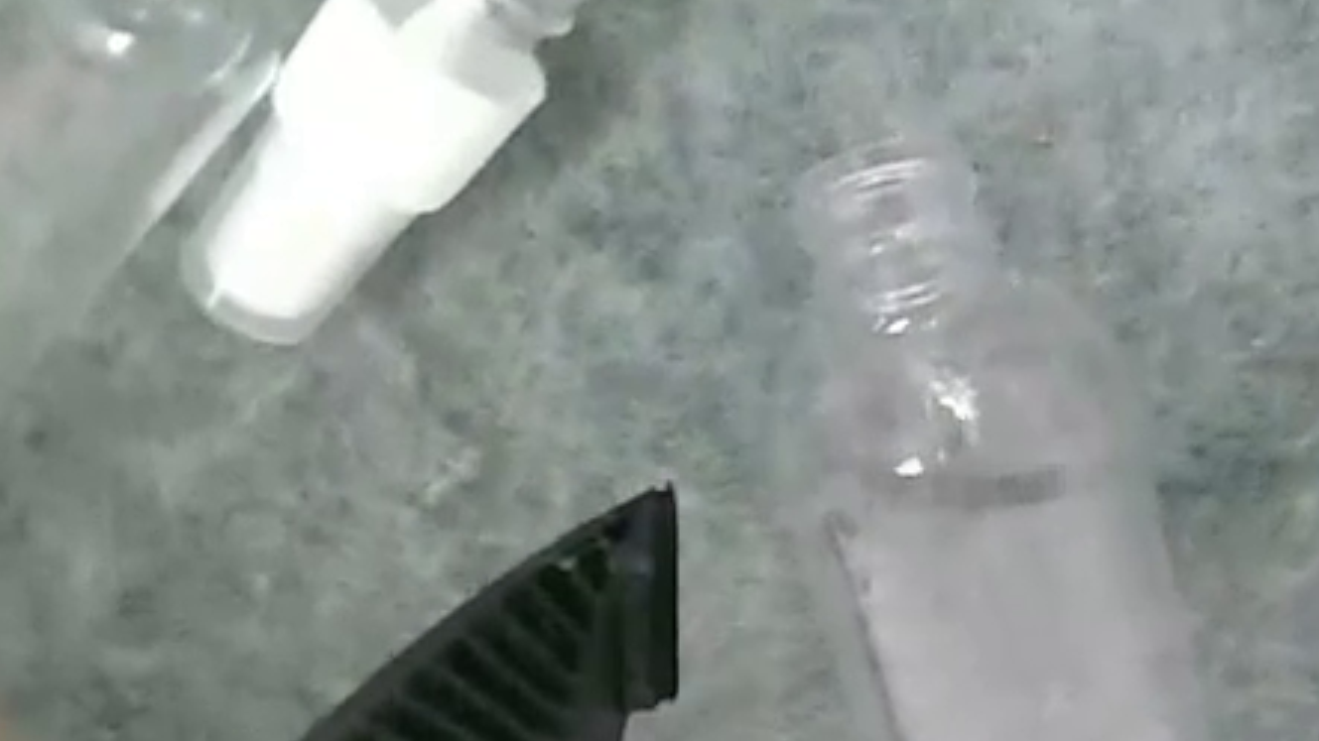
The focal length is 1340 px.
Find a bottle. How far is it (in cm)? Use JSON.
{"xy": [989, 575], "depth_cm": 18.4}
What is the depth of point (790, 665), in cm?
18.9
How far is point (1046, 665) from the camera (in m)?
0.190
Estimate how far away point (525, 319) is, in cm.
16.7
